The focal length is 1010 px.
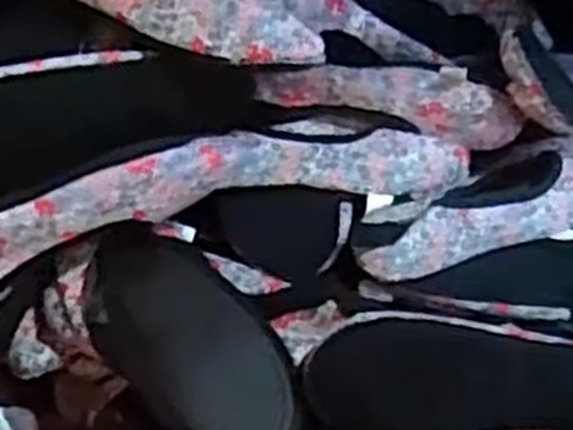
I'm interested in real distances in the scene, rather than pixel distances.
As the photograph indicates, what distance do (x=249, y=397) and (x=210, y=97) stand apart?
253mm

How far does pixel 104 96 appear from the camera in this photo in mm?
818

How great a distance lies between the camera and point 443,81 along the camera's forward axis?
81.3 cm

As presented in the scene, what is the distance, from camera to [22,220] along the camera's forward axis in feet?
2.371

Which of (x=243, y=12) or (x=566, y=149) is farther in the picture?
(x=566, y=149)

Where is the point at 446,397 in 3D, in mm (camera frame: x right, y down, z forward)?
(118, 135, 738)

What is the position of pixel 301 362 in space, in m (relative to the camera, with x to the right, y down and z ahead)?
(0.012, 0.111, 0.763)

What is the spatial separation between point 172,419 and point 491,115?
34.7cm

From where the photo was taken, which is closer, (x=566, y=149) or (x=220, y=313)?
(x=220, y=313)

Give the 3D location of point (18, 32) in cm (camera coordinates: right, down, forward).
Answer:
(-21.3, -14.6, 84.4)

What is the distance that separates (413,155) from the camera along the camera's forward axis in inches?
32.70

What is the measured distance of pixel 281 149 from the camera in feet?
2.716

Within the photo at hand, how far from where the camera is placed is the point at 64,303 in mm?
791

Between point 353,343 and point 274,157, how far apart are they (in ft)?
0.585

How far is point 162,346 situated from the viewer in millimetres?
760

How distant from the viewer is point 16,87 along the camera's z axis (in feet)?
2.583

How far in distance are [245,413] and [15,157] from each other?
272 millimetres

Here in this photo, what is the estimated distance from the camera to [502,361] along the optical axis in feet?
2.420

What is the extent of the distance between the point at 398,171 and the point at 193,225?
0.177 meters

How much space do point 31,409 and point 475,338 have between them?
1.291 ft
